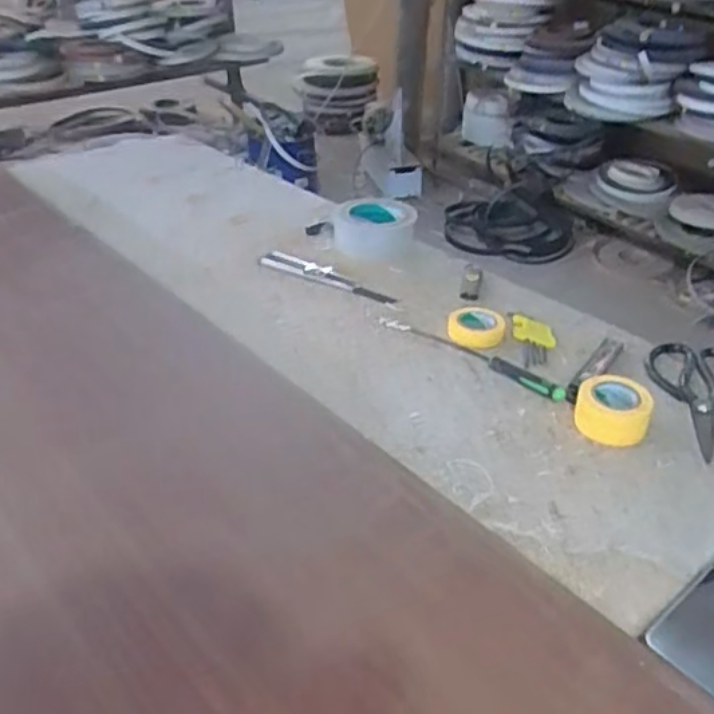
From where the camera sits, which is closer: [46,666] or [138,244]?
[46,666]

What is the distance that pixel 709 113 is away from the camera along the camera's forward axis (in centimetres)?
254.0

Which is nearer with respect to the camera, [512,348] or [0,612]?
[0,612]

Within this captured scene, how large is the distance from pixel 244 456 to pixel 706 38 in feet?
7.52

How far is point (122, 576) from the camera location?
21.74 inches

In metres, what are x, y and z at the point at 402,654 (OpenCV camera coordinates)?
(0.029, 0.192, 0.503)

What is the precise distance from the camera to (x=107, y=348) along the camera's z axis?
0.82 metres

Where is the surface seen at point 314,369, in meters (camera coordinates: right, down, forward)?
(-0.045, 0.012, 0.807)

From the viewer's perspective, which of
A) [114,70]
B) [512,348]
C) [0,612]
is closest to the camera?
[0,612]

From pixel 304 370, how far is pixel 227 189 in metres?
0.56

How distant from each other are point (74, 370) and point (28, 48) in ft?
6.51

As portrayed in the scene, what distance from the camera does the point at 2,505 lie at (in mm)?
618

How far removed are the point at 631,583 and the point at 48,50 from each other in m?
2.44

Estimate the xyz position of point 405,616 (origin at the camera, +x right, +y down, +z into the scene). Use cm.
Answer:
(3.2, 17.5, 52.3)

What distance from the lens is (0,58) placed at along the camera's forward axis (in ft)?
7.45

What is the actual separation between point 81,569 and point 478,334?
0.48 meters

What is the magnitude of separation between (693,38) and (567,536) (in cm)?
227.8

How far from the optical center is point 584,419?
2.368ft

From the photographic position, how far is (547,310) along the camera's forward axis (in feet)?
3.01

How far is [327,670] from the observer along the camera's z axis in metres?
0.49

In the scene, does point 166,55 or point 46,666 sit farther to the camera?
point 166,55

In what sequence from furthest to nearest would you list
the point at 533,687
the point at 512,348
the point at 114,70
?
the point at 114,70, the point at 512,348, the point at 533,687

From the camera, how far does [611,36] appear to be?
256.8cm
